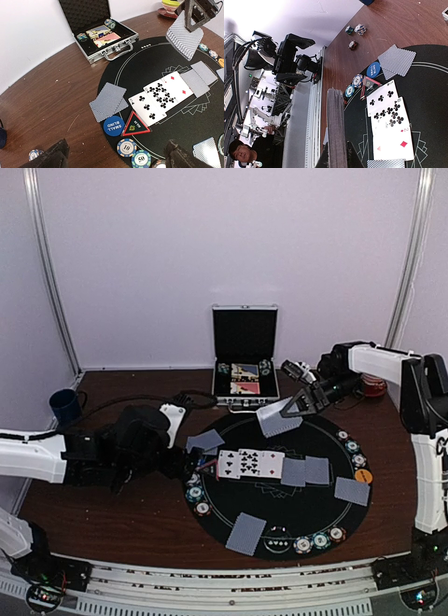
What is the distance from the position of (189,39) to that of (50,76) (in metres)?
0.44

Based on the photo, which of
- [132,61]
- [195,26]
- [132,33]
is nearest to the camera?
[195,26]

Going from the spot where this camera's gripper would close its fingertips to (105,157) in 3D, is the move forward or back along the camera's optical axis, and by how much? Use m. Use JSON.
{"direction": "forward", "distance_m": 0.133}

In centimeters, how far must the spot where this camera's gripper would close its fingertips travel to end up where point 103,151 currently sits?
16.9

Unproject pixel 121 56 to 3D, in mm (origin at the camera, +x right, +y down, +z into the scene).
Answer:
(21, -104, 382)

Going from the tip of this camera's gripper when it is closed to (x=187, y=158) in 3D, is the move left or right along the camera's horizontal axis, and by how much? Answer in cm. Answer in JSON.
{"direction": "right", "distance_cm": 4.7}

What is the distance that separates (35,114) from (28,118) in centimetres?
3.7

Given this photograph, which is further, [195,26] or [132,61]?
[132,61]

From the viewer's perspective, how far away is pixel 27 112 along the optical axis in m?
0.32

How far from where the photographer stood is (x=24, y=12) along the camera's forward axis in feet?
0.98

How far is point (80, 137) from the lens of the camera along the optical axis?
0.26 m

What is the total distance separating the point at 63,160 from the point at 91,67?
32.5cm

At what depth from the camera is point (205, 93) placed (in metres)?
0.26

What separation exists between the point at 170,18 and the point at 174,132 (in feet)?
1.86

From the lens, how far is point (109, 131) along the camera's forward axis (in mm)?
253

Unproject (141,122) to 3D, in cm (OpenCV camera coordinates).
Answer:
(5.9, 7.9, 24.9)

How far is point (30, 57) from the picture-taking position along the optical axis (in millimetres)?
438

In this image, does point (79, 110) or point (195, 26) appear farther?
point (79, 110)

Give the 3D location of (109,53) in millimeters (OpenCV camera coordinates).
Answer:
(-19, -119, 394)

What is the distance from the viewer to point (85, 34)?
0.46m

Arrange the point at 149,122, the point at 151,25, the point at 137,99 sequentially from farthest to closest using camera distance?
the point at 151,25, the point at 137,99, the point at 149,122

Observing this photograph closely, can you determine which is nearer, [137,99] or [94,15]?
[137,99]

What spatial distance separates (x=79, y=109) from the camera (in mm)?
301

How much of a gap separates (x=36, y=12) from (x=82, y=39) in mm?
234

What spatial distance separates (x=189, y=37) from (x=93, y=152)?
30.7 cm

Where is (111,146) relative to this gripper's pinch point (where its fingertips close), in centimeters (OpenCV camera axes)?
(-1.0, 7.5, 14.3)

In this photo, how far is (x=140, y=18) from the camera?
20.92 inches
